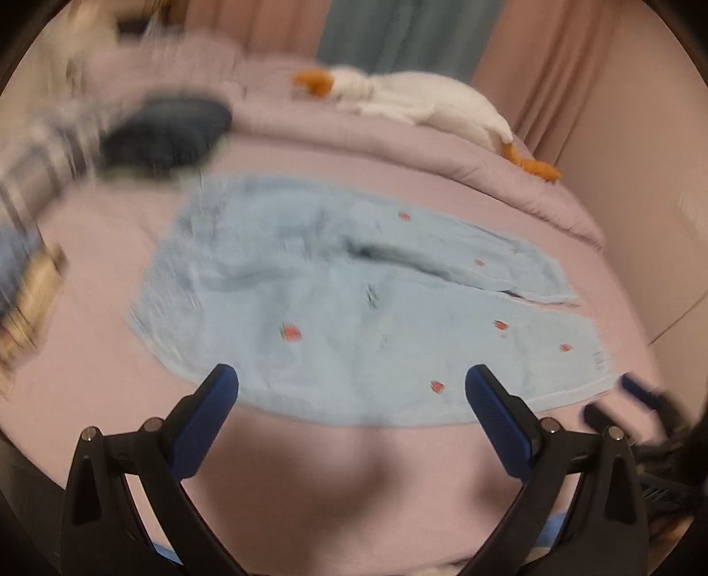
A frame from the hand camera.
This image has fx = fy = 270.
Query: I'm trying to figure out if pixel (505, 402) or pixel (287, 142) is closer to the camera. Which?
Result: pixel (505, 402)
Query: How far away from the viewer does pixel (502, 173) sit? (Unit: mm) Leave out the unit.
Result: 602
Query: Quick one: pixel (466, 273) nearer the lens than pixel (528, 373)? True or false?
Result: False
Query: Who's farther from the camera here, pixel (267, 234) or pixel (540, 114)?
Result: pixel (540, 114)
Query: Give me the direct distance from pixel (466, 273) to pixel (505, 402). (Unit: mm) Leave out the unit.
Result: 328
